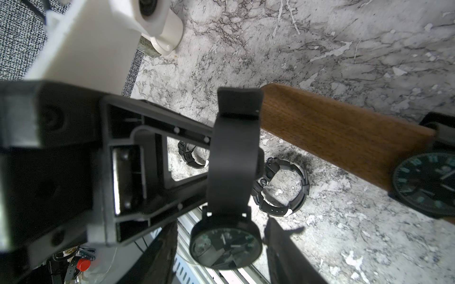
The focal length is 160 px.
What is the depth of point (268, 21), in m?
0.28
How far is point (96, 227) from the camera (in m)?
0.07
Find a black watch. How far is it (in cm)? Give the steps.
Location: (274, 165)
Edge pixels: (268, 213), (293, 164)
Size in pixels = sqrt((293 - 268)**2 + (213 - 164)**2) = 55 px
Physical size ~ 7.3 cm
Distance from the camera = focal length * physical size / size in pixels = 160 * 7.3 / 55 = 21.2 cm
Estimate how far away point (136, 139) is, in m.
0.07
